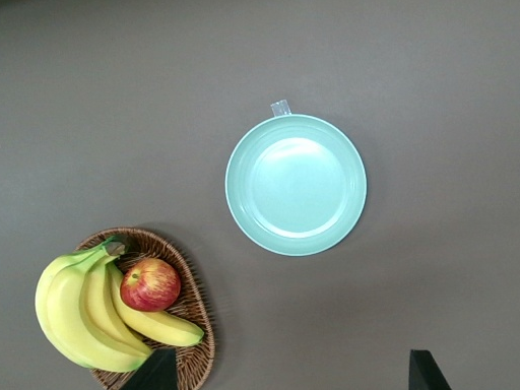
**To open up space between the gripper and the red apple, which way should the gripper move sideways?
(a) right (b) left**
(a)

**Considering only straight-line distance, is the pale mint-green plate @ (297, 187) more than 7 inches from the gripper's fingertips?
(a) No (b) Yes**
(b)

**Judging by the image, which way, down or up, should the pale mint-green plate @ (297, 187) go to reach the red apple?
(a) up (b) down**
(b)

